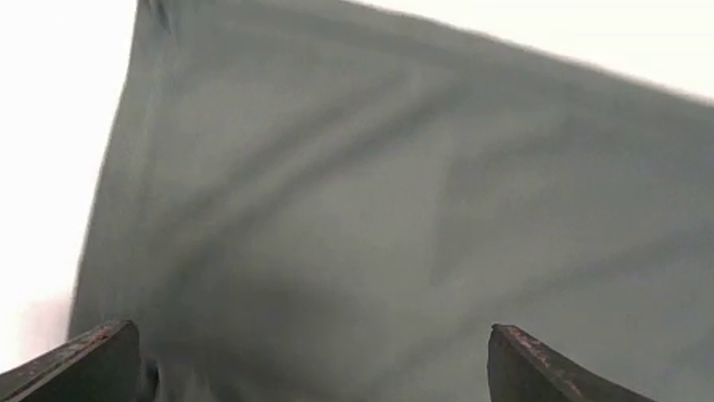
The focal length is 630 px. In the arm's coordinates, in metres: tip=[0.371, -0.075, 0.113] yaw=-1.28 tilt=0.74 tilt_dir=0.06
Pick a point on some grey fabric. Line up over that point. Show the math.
Grey fabric: at (346, 188)
Going straight down, the gripper lands at: (269, 267)
Gap right in the picture ≈ 0.030 m
Gap up in the picture ≈ 0.031 m
Picture right, in the arm's axes = (cos(yaw), sin(yaw)) = (cos(-1.28), sin(-1.28)) = (0.287, -0.958)
Picture up, in the arm's axes = (-sin(yaw), cos(yaw)) = (0.958, 0.287)
Move = gap right × picture right + gap up × picture up = 0.030 × (0.287, -0.958) + 0.031 × (0.958, 0.287) = (0.038, -0.020) m
New position = tip + move = (0.371, -0.075) + (0.038, -0.020) = (0.409, -0.095) m
Length of the move = √(0.038² + (-0.020)²) = 0.043 m
Already lined up (within 0.02 m)? 0.043 ≥ 0.02, so no
